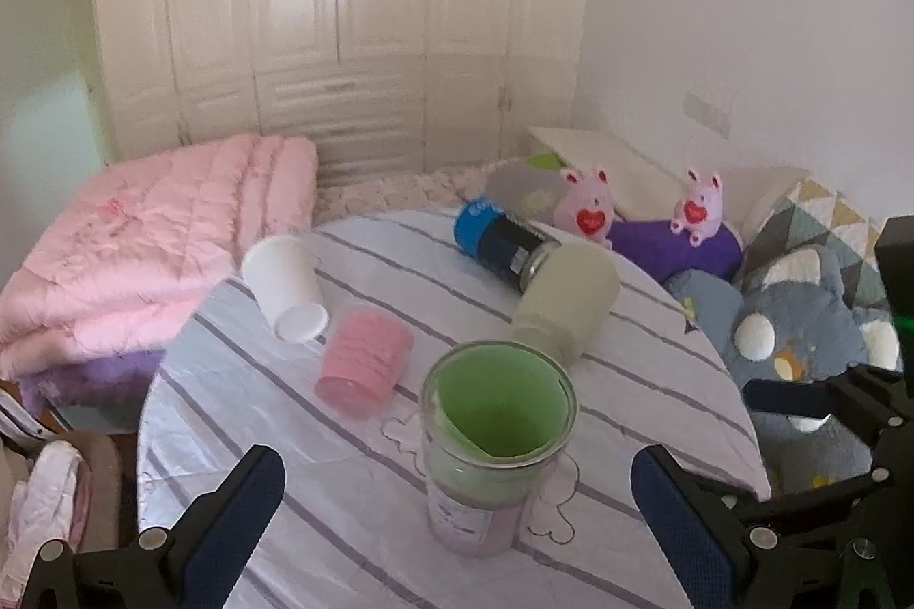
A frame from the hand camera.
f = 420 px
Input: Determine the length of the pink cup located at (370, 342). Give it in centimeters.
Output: 8.1 centimeters
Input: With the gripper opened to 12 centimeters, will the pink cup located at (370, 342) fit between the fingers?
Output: yes
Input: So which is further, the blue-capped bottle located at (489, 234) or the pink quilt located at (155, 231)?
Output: the pink quilt
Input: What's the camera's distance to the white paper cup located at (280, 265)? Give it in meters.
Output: 0.348 meters
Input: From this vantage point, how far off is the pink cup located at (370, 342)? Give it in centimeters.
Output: 29.9 centimeters
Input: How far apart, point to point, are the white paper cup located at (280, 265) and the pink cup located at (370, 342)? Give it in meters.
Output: 0.125 meters
